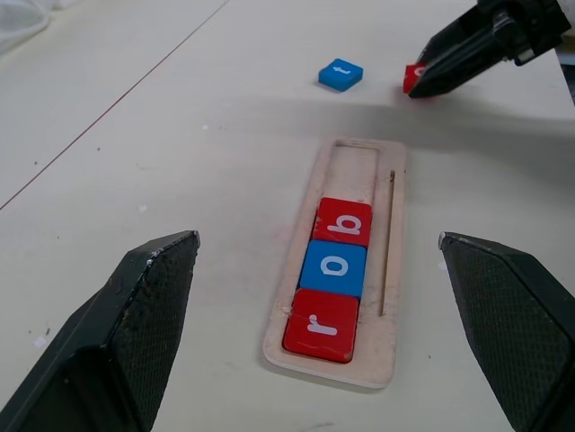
Along the camera's viewing axis, point (x=345, y=365) is 14.8 centimeters out.
In this photo, of point (x=277, y=367) and point (x=552, y=28), the one closer to the camera is point (x=277, y=367).
The distance from the camera to point (x=220, y=182) is 22.4 centimeters.
The camera is separated from point (x=544, y=407) by 6.1 centimeters.
Point (x=559, y=303) has a depth from the camera of 6.2 centimeters.
Point (x=53, y=318) is at a depth of 16.8 centimeters.
